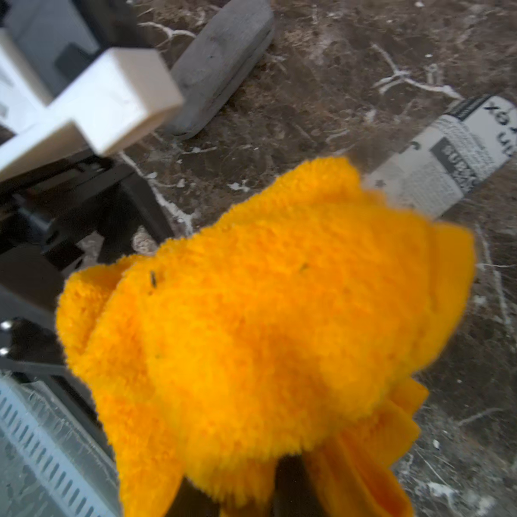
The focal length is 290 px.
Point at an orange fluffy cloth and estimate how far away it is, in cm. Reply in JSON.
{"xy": [248, 345], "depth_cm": 6.0}
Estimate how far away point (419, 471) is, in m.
0.23
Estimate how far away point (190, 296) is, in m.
0.07
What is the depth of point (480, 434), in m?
0.22
